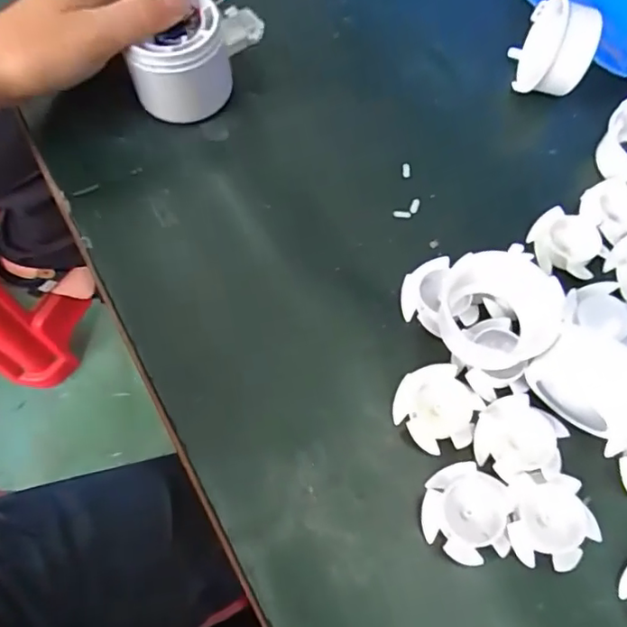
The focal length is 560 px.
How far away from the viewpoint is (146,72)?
0.30m

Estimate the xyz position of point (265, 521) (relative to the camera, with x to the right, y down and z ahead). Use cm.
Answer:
(-2.2, 9.4, 25.1)

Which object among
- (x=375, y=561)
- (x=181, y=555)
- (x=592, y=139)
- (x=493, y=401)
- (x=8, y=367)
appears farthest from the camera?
(x=8, y=367)

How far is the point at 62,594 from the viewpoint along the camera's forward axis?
402 mm

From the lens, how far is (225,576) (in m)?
0.45

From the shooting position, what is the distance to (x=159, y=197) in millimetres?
322

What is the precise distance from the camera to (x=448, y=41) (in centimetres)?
38.3

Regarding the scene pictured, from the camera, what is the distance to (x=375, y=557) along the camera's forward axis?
24.7cm

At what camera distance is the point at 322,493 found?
0.26 metres

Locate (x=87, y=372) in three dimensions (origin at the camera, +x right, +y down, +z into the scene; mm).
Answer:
(-413, 107, 1012)

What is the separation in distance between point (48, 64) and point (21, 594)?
1.153 feet

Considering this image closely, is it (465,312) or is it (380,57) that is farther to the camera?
(380,57)

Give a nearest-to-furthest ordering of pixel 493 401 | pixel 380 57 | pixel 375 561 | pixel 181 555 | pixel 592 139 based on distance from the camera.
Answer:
pixel 375 561, pixel 493 401, pixel 592 139, pixel 380 57, pixel 181 555

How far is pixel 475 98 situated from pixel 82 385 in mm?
881

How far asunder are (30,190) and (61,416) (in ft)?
1.85

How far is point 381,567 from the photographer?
246mm

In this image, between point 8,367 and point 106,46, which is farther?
point 8,367

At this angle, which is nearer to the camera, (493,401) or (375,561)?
(375,561)

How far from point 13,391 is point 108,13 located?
2.928ft

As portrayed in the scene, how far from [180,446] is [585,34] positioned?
314 millimetres

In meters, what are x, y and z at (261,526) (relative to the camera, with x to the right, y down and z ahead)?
(-0.024, 0.096, 0.250)

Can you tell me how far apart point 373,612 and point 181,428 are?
4.72 inches

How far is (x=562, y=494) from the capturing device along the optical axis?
24.9 centimetres
